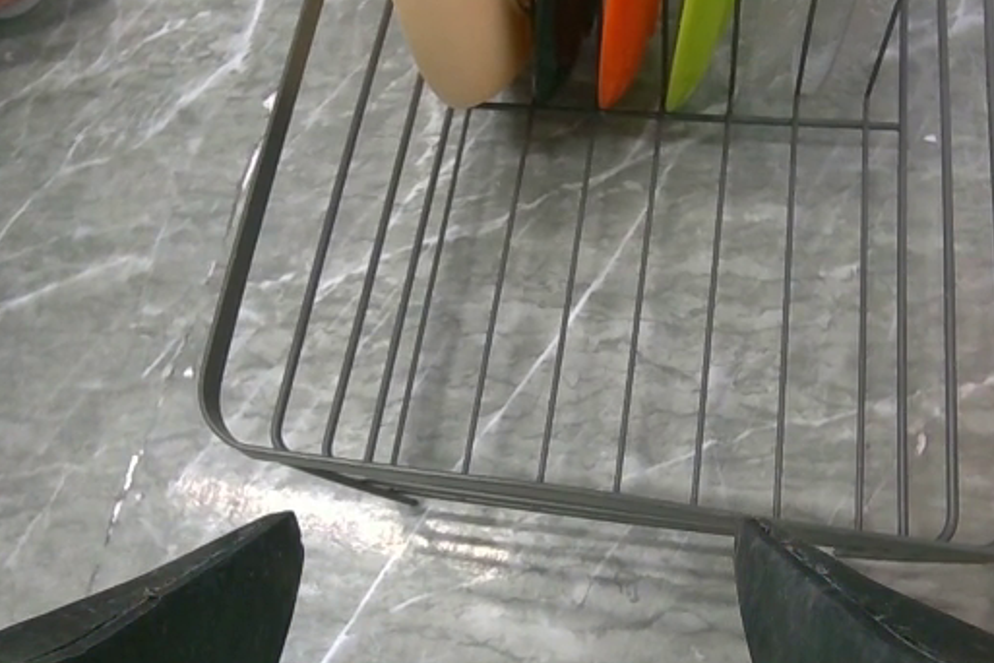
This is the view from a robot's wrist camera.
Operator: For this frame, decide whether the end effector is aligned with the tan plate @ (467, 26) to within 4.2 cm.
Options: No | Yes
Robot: Yes
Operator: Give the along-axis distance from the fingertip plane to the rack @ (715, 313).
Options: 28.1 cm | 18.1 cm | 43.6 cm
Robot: 18.1 cm
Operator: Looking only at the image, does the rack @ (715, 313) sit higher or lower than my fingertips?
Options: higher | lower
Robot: higher
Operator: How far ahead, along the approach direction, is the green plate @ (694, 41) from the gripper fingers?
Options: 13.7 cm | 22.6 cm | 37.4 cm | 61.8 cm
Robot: 22.6 cm
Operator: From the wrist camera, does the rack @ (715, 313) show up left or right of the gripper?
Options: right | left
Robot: right
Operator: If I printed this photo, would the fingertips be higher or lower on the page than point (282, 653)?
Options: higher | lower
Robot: higher
